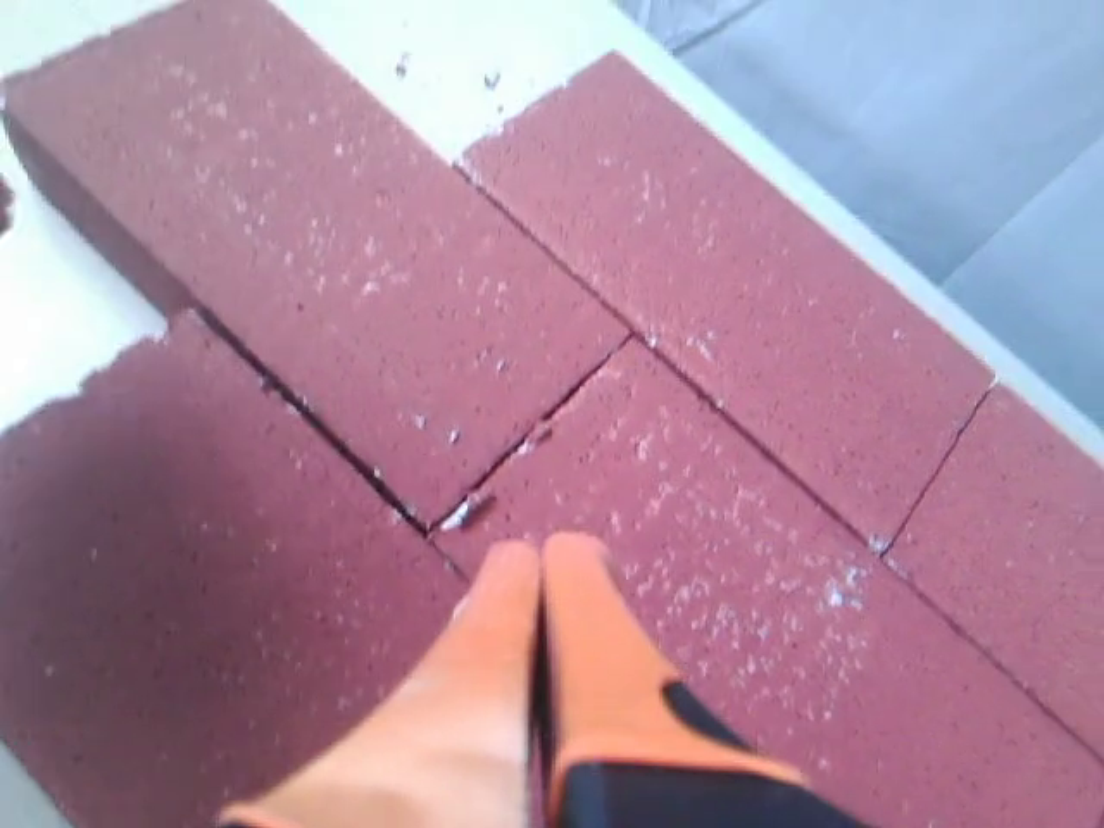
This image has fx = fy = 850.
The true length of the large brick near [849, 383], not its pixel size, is 233 mm.
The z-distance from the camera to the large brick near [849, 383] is 362 mm.
